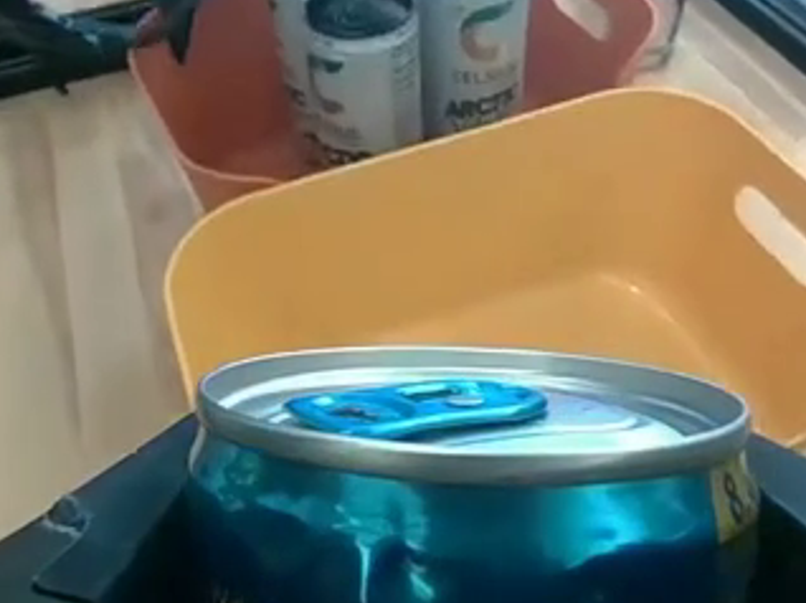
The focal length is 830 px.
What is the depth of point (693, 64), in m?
0.612
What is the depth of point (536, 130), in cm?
39.8
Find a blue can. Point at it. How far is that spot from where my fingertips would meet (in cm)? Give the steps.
Where the fingertips would meet: at (454, 436), depth ≈ 10.9 cm
Blue can: at (462, 581), depth ≈ 6.5 cm
Ahead = object depth − fingertip depth = 6.5 − 10.9 = -4.4 cm
Right of the fingertips ≈ -0.4 cm
Down from the fingertips ≈ 0.4 cm
Straight-line distance = √(ahead² + right² + down²) = √((-4.4)² + (-0.4)² + 0.4²) = 4.4 cm
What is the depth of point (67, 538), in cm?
6.7
